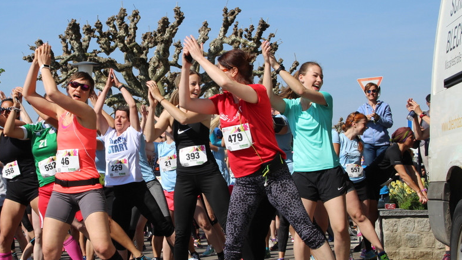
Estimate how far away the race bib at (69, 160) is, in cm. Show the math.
Edges: (55, 160), (79, 160)
Real span ≈ 20.1 cm
Span in the image = 79 - 55 = 24 px
Focal length ≈ 670 px
Depth = focal length * real span / span in the image = 670 * 20.1 / 24 = 561.1 cm
